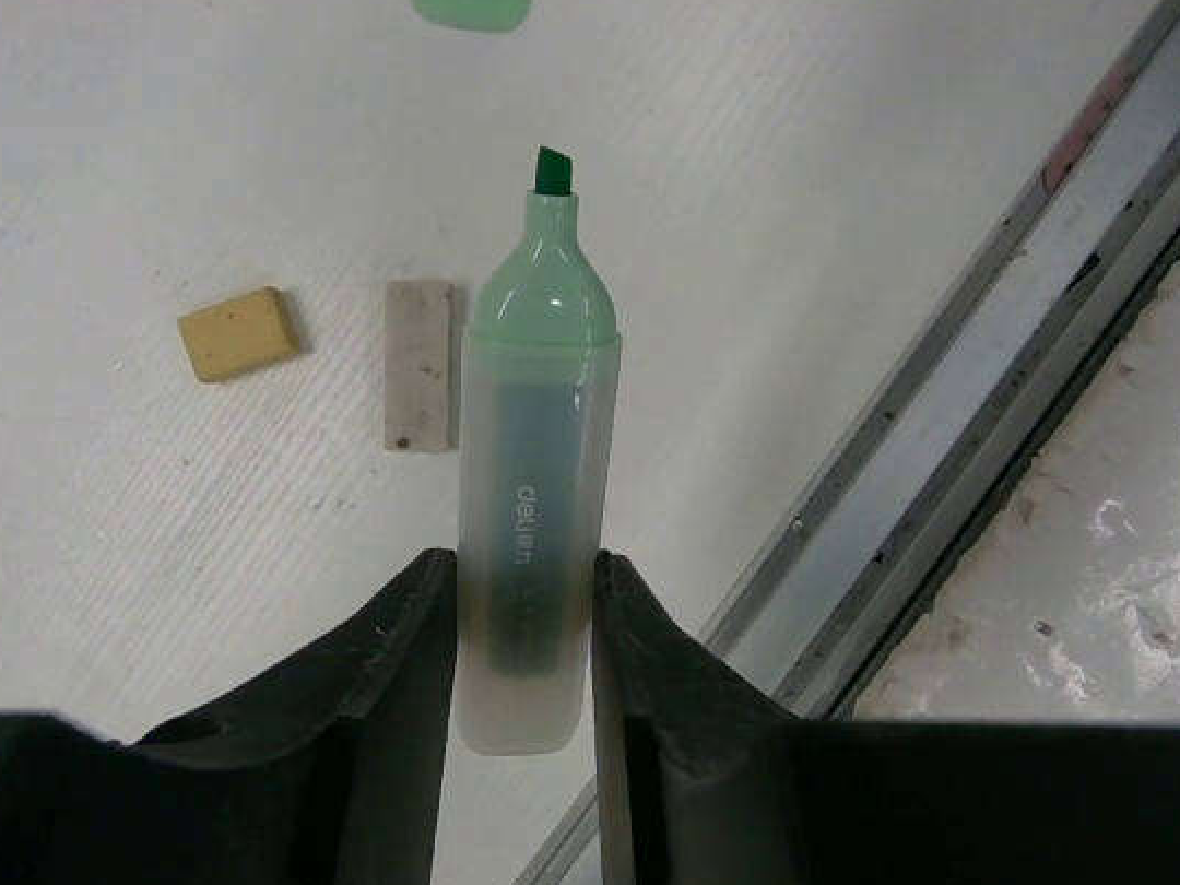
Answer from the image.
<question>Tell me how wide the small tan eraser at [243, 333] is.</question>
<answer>Somewhere near 0.022 meters.</answer>
